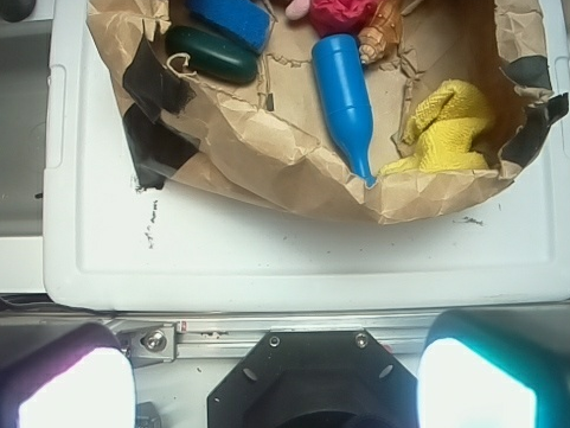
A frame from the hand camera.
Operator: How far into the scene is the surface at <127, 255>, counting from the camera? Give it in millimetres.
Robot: The surface at <127, 255> sits about 288 millimetres away.
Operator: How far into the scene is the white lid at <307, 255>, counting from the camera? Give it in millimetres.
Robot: The white lid at <307, 255> sits about 292 millimetres away.
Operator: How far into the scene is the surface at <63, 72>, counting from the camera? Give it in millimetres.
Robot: The surface at <63, 72> sits about 294 millimetres away.
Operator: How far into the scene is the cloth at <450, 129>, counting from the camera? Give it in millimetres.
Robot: The cloth at <450, 129> sits about 262 millimetres away.
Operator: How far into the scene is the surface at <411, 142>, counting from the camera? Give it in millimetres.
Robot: The surface at <411, 142> sits about 294 millimetres away.
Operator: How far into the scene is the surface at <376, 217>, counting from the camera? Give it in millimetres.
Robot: The surface at <376, 217> sits about 194 millimetres away.
